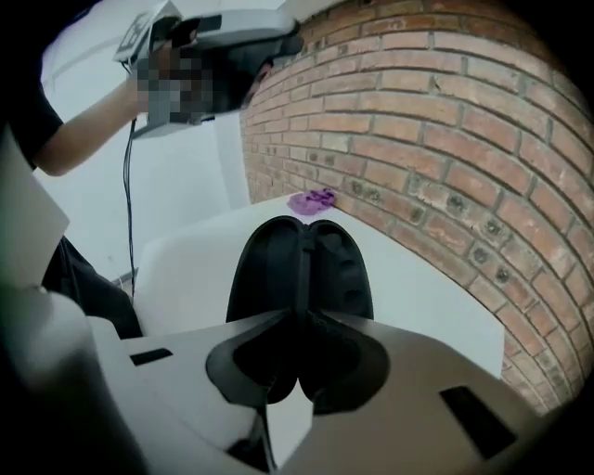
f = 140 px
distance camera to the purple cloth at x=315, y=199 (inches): 16.9
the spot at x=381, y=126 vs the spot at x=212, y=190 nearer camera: spot at x=381, y=126
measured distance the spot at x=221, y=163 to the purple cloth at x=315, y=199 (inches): 40.3
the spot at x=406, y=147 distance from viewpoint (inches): 9.0
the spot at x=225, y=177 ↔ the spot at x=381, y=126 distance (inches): 48.5
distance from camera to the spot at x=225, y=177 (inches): 42.9
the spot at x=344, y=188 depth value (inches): 16.1
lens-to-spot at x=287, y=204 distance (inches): 19.0
